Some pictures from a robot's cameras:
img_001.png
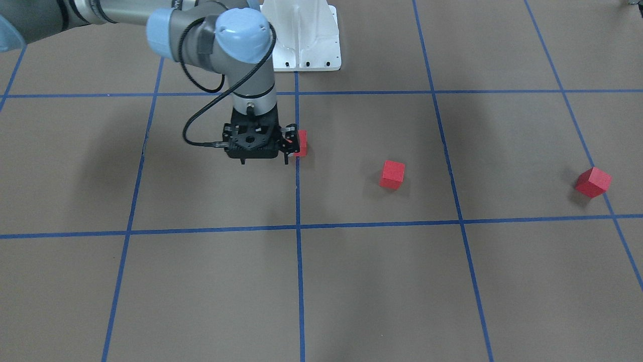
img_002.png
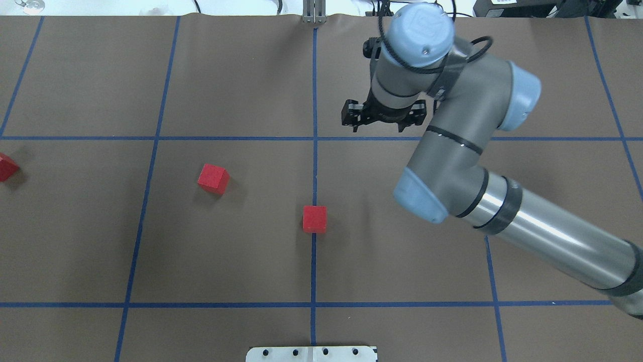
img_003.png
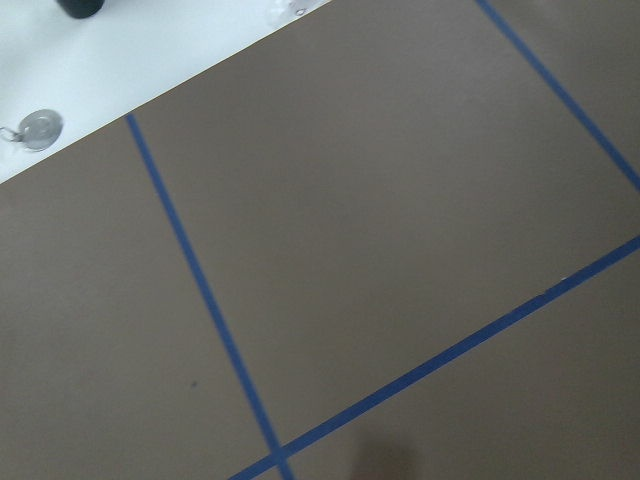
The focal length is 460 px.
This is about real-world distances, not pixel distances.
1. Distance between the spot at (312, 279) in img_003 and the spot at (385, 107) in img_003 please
about 19.9 cm
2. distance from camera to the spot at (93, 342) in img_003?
about 45.9 cm
